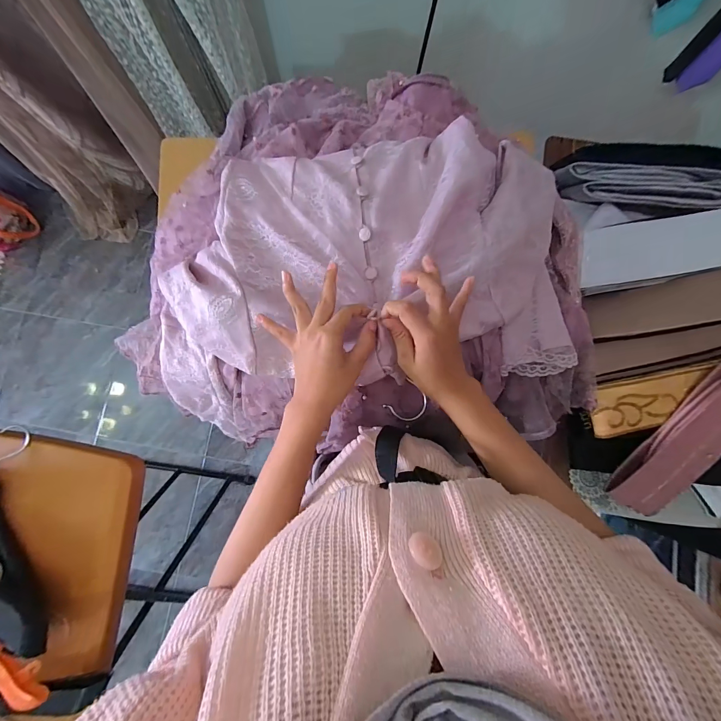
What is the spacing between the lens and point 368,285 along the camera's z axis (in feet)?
1.30

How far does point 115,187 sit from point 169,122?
44.5 cm

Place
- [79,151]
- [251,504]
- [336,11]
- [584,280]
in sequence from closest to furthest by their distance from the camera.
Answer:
[251,504] → [584,280] → [336,11] → [79,151]

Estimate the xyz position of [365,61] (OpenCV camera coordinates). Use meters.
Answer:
(0.014, -0.785, 0.895)

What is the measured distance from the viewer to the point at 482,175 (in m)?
0.41

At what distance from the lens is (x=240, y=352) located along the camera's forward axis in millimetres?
406

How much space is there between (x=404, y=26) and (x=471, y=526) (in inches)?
42.79

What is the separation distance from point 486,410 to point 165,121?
1246 mm

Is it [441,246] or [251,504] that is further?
[441,246]

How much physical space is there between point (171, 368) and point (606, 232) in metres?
0.74

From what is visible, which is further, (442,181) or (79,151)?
(79,151)

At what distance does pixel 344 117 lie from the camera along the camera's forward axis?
486mm

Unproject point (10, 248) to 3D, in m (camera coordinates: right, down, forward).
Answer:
(-1.424, -0.455, 1.383)

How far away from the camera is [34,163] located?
117.4 cm

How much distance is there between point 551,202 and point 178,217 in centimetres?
53.0

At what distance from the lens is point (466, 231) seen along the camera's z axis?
1.311 ft

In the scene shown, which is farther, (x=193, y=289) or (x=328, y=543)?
(x=193, y=289)

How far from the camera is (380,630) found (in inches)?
6.19

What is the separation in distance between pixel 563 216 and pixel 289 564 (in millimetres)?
594

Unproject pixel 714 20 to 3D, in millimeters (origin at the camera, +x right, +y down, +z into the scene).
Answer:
(724, -696, 697)

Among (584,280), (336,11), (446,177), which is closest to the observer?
(446,177)

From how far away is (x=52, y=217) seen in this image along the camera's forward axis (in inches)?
56.11

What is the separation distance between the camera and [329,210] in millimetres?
391
